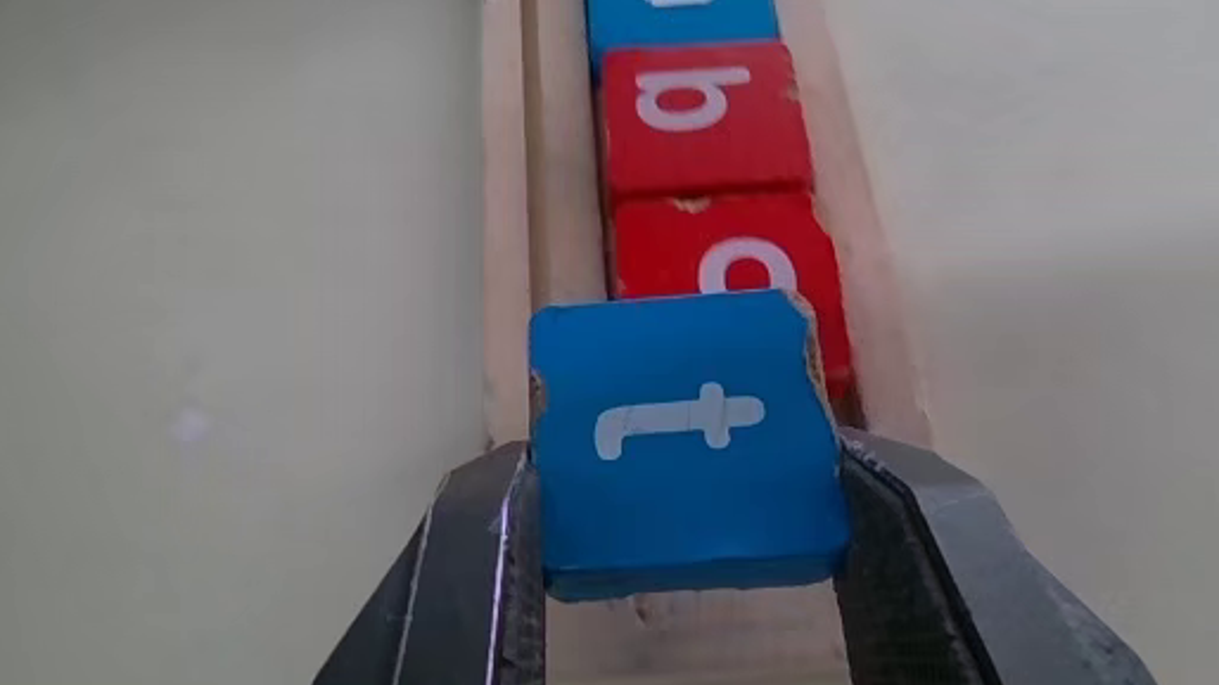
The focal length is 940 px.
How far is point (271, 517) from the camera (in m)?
0.128
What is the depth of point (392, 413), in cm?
13.4
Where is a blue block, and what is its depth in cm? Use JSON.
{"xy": [684, 427], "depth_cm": 9.6}
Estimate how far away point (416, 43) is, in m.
0.168
